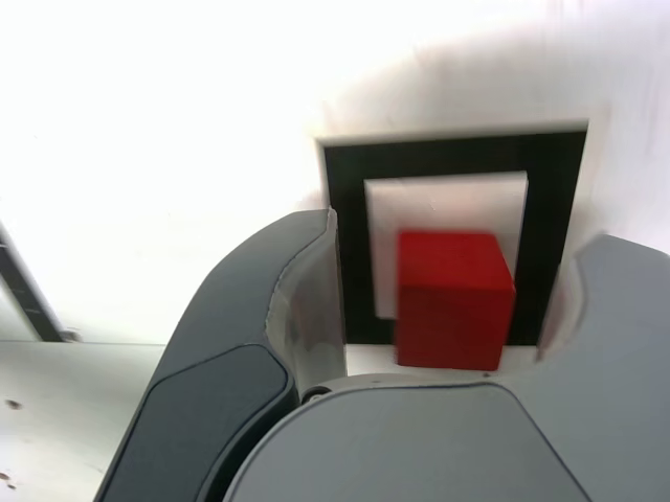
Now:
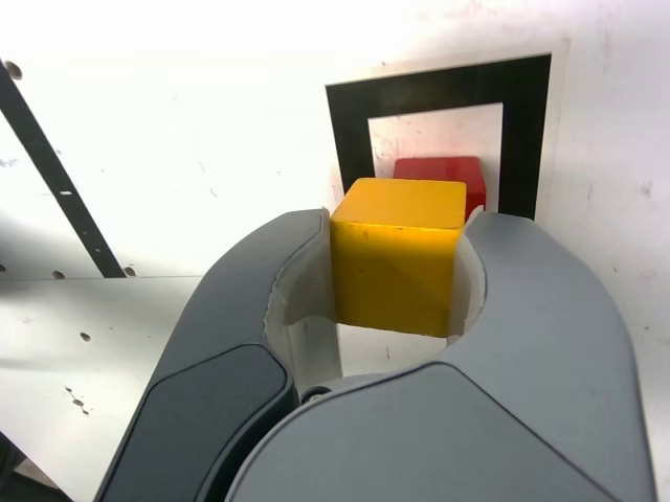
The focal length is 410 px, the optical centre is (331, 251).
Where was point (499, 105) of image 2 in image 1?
[523, 174]
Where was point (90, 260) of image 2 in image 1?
[24, 321]
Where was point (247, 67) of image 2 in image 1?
[222, 113]
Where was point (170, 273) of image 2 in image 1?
[120, 340]
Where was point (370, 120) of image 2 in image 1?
[366, 182]
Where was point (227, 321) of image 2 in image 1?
on the gripper
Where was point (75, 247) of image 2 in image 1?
[5, 305]
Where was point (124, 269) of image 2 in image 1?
[64, 332]
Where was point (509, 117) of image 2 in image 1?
[533, 189]
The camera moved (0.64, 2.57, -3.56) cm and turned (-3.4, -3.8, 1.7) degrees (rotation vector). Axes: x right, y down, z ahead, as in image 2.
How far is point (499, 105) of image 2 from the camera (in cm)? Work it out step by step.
Match in image 1: (523, 174)
Lens distortion: small
Without the rotation = (523, 174) rotated by (3.4, 3.8, -1.7) degrees = (557, 139)
Parallax in x = 557 − 499 = 58 px
Pixels from centre = 557 − 331 = 226 px
Depth = (focal length × move right − pixels from centre × move ahead) ÷ parallax = (410 × 0.64 − 226 × (-3.56)) ÷ 58 = (262.4 − (-804.56)) ÷ 58 = 1066.96 ÷ 58 = 18.4 cm
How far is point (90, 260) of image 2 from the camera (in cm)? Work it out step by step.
Match in image 1: (24, 321)
Lens distortion: small
Without the rotation = (24, 321) rotated by (3.4, 3.8, -1.7) degrees = (69, 302)
Parallax in y = 302 − 260 = 42 px
Pixels from centre = 302 − 251 = 51 px
Depth = (focal length × move down − pixels from centre × move ahead) ÷ parallax = (410 × 2.57 − 51 × (-3.56)) ÷ 42 = (1053.7 − (-181.56)) ÷ 42 = 1235.26 ÷ 42 = 29.4 cm
